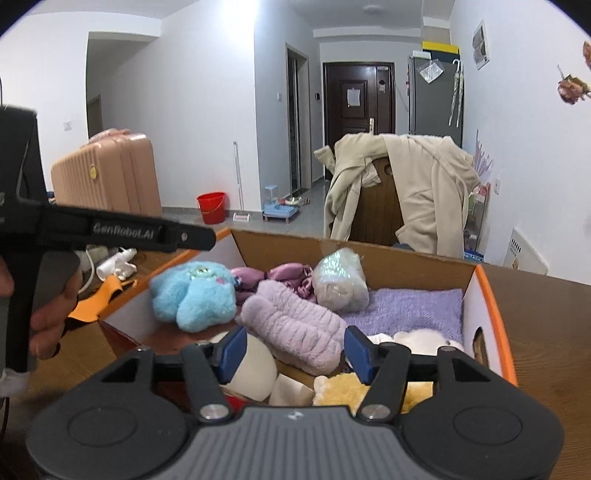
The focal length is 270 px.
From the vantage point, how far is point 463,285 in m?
0.267

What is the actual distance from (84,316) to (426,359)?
39.1 cm

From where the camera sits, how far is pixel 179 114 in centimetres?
252.0

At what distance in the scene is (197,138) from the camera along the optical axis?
2596 mm

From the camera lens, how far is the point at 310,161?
3.911 meters

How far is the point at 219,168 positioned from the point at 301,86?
6.106ft

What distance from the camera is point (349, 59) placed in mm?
3377

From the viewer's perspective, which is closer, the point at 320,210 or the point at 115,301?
the point at 115,301

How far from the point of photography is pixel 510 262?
977 millimetres

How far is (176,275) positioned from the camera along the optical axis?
0.248 metres

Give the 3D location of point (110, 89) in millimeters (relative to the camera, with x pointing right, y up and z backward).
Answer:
(-2676, 2542, -2617)

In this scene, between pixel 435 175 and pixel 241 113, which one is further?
pixel 241 113

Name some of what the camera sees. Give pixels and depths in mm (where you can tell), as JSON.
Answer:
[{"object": "lavender cloth", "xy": [406, 310], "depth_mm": 246}, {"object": "fuzzy purple roll", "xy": [292, 325], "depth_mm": 224}, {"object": "pale foam wedge", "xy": [290, 393]}, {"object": "yellow plush", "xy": [344, 391], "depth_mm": 157}]

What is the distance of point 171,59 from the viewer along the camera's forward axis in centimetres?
221.0

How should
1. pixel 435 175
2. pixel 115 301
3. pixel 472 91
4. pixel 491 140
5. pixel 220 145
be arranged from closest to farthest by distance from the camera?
pixel 115 301 → pixel 435 175 → pixel 491 140 → pixel 472 91 → pixel 220 145

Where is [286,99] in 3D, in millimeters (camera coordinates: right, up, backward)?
(-130, 1993, -2828)

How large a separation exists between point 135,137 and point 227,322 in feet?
1.543

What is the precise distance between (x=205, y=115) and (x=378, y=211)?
241.1 centimetres
